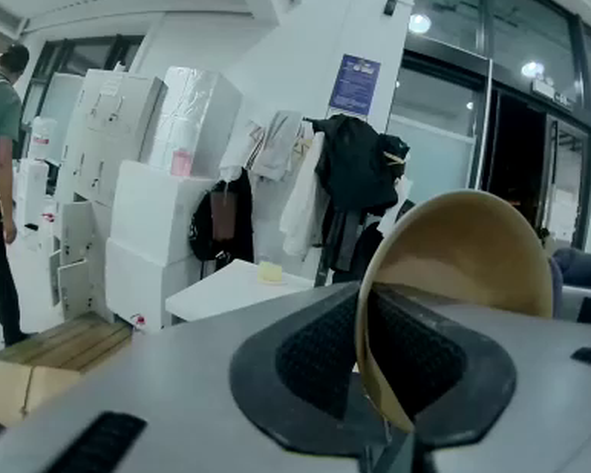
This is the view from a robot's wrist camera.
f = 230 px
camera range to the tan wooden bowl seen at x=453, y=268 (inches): 4.9
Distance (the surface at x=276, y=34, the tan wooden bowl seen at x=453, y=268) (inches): 81.7
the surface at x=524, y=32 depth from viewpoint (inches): 44.6
